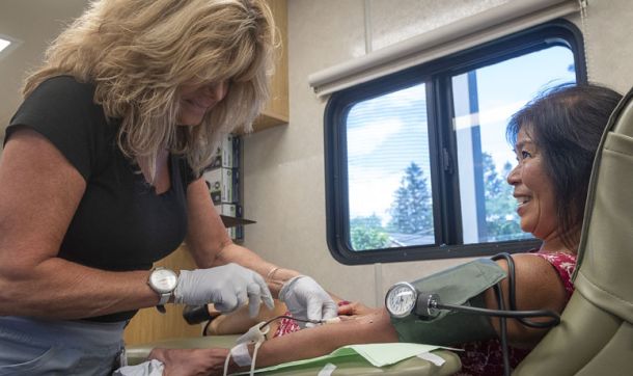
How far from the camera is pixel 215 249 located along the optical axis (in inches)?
56.4

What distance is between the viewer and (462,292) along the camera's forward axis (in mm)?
835

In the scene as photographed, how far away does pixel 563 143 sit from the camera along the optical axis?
108 cm

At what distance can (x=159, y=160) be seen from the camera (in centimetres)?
115

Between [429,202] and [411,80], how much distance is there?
66cm

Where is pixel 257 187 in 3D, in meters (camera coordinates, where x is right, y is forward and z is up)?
(-0.38, 3.38, 0.00)

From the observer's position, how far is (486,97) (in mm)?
2578

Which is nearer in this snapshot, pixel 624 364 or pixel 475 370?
pixel 624 364

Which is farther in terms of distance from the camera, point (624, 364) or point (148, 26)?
point (148, 26)

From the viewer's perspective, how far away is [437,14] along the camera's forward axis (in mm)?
2607

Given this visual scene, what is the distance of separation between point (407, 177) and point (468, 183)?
1.17ft

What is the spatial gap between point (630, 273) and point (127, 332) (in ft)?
6.86

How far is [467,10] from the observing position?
250cm

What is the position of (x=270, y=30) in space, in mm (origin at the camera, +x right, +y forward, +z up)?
(-105, 1184, 359)

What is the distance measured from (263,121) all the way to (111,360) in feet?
7.55

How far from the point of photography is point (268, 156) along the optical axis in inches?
132

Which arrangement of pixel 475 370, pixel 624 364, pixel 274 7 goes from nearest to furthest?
pixel 624 364 < pixel 475 370 < pixel 274 7

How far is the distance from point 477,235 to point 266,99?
61.8 inches

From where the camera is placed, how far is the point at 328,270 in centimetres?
290

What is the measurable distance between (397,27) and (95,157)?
84.7 inches

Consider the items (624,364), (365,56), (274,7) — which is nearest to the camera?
(624,364)

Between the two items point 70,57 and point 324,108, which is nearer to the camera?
point 70,57

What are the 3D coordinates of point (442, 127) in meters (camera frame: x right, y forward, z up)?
(0.64, 2.65, 0.31)
